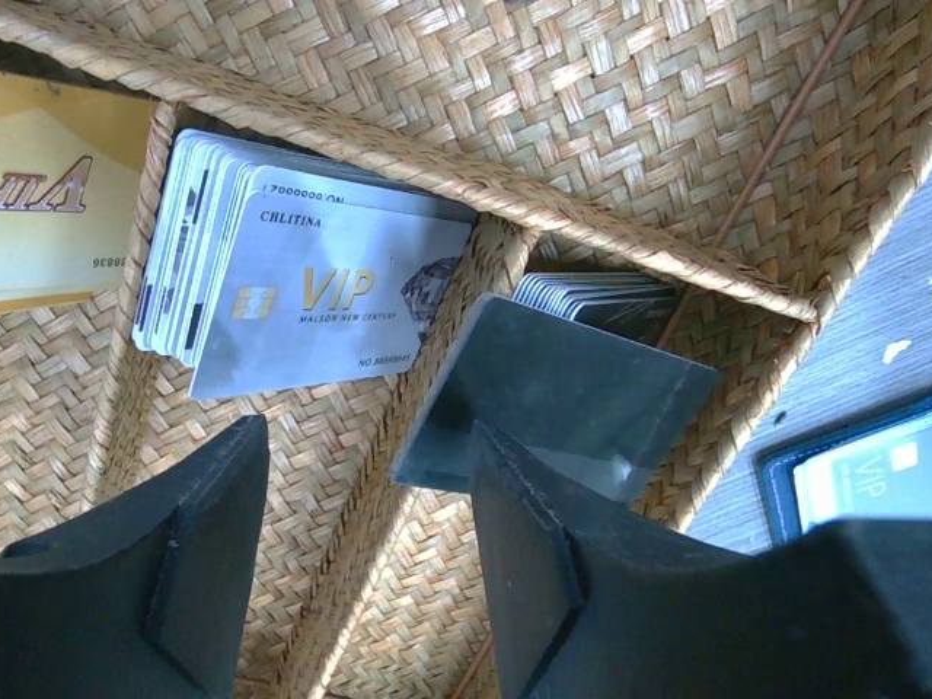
the woven tray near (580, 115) lateral displacement from the jaws = 6.5 cm right.
remaining fingertip advance to the woven tray = 9.6 cm.
